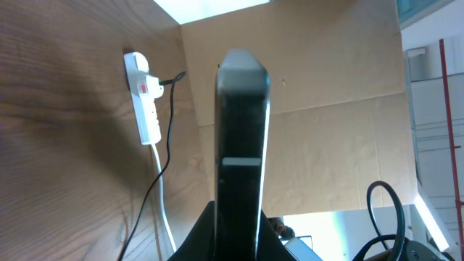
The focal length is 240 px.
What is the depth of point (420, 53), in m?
2.932
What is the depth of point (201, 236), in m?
0.065
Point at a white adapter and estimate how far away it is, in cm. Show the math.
Location: (147, 90)
Edges: (139, 53), (157, 141)
Size in the image = √((157 − 139)² + (141 − 53)²) = 90 px
Actual size ≈ 20.5 cm
Depth = focal length × actual size / size in the image = 240 × 20.5 / 90 = 54.7 cm
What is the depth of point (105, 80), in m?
0.443
